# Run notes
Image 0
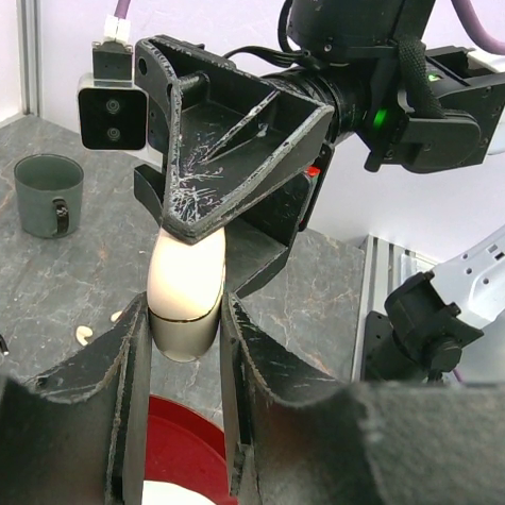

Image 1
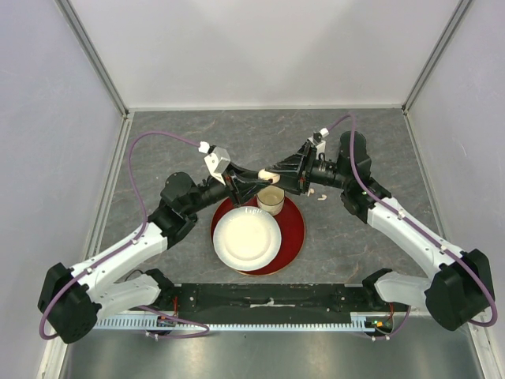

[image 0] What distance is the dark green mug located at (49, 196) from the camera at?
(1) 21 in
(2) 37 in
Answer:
(1) 21 in
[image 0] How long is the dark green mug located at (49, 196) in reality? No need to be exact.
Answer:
5 in
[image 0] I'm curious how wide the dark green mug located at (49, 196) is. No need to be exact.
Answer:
3 in
